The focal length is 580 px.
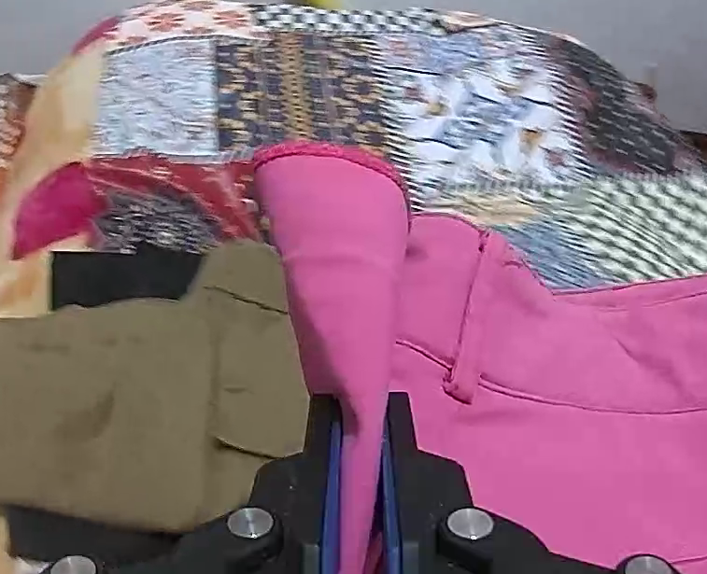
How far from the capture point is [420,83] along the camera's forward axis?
2.055 feet

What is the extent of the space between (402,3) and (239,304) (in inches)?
47.95

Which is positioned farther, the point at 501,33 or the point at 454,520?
the point at 501,33

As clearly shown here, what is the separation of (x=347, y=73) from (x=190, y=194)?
240 millimetres

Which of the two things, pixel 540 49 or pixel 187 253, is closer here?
pixel 187 253

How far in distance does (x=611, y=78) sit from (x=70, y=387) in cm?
65.0

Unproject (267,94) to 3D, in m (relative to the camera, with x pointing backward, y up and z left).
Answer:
(-0.564, 0.197, 0.089)

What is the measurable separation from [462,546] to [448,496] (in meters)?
0.01

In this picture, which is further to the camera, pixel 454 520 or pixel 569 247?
pixel 569 247

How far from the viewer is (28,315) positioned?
0.39m

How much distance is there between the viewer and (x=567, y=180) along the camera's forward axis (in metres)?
0.54

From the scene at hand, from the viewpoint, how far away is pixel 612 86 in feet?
2.00

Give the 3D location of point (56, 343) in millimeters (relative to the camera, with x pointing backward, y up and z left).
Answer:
(-345, -39, 197)

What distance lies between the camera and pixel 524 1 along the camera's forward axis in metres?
1.38

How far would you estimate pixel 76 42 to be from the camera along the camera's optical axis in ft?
4.01

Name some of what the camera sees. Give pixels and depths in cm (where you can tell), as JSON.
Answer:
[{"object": "pink pants", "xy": [621, 441]}, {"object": "patchwork bed", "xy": [453, 115], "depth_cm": 60.4}, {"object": "black garment", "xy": [117, 278], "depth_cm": 40.7}]

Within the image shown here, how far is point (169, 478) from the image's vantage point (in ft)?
1.00

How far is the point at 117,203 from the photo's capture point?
17.49 inches
